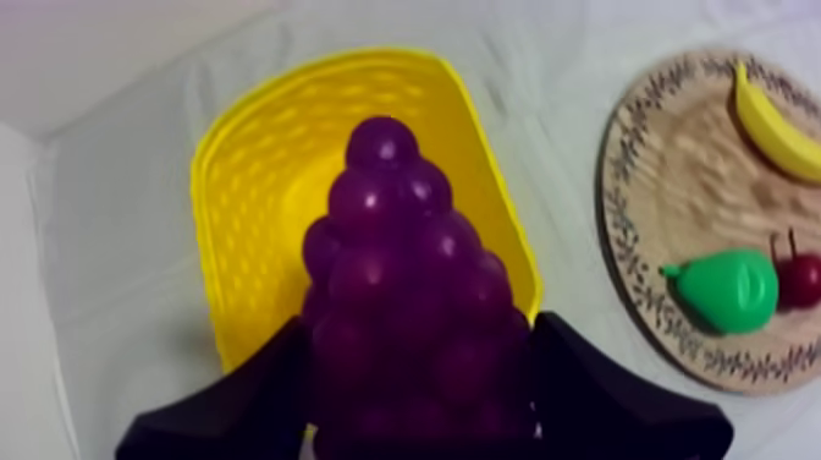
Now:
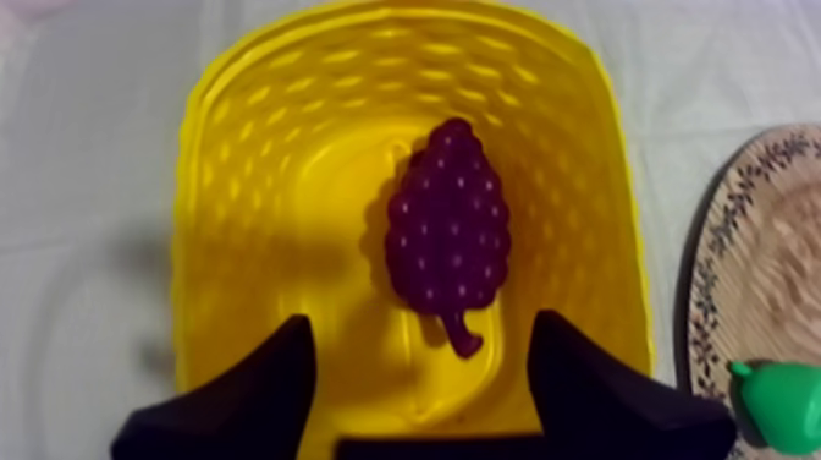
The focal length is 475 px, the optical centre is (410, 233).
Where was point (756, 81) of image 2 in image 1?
[637, 29]
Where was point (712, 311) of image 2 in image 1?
[631, 228]
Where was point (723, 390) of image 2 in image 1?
[661, 292]
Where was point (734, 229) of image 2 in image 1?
[635, 157]
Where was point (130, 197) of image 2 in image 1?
[163, 255]
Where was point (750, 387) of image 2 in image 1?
[682, 280]
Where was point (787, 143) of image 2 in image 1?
[672, 73]
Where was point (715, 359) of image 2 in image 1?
[645, 267]
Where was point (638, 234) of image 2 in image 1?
[498, 176]
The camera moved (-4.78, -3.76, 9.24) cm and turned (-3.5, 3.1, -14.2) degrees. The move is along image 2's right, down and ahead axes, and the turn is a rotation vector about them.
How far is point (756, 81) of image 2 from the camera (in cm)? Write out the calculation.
Same point in image 1: (637, 29)
Lens distortion: too large to triangulate
Estimated depth: about 31.4 cm
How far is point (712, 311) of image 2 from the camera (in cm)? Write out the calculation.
Same point in image 1: (631, 228)
Lens distortion: too large to triangulate
Estimated depth: about 26.9 cm
